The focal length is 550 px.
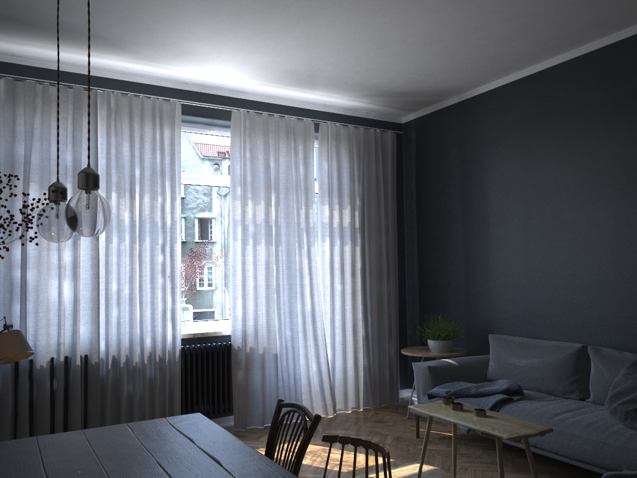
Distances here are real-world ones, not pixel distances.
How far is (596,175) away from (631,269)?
0.73m

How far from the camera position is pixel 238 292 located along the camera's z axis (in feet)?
15.7

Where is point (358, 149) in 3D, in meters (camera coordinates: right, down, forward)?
(0.40, -0.98, 5.50)

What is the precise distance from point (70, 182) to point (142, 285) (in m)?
0.94

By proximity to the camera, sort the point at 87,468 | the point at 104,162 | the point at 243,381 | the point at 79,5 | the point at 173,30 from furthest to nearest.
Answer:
the point at 243,381, the point at 104,162, the point at 173,30, the point at 79,5, the point at 87,468

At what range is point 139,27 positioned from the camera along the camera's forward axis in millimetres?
3706

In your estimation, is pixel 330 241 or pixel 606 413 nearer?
pixel 606 413

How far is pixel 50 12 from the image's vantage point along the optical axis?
3.48 meters

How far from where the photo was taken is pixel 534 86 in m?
4.55

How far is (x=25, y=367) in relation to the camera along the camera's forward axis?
12.9 ft

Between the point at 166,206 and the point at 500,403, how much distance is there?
2.92 m

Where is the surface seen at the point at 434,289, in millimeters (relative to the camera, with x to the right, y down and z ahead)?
(1172, 417, 5570)

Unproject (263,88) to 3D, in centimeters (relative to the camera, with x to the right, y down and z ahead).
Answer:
(-50, -144, 498)

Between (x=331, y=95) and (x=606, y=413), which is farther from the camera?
(x=331, y=95)

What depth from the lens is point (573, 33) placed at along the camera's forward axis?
3.92m

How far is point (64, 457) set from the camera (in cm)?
185

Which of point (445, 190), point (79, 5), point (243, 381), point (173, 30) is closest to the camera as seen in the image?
point (79, 5)

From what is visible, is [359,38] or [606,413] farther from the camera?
[359,38]

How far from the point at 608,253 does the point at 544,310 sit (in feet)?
2.35

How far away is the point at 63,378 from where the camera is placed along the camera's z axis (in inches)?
161

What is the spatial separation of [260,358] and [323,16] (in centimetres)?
281

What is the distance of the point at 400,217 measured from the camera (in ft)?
19.6

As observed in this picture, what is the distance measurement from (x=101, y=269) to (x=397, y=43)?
9.18 ft
